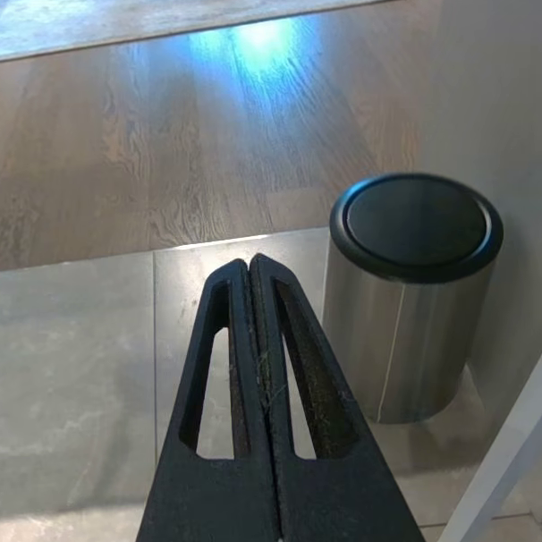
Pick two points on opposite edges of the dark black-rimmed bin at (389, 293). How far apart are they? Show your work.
Real size ≈ 19.3 cm
Endpoints: (327, 274), (477, 320)
Apparent size = √((477 - 327)² + (320 - 274)²) = 157 px
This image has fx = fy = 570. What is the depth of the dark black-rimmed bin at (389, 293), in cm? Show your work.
Depth = focal length × real size / apparent size = 570 × 19.3 / 157 = 70.1 cm
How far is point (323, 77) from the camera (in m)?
1.459
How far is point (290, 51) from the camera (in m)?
1.563
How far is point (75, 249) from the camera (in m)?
1.147
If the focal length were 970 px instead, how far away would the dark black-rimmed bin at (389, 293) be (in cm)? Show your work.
Depth = focal length × real size / apparent size = 970 × 19.3 / 157 = 119.2 cm
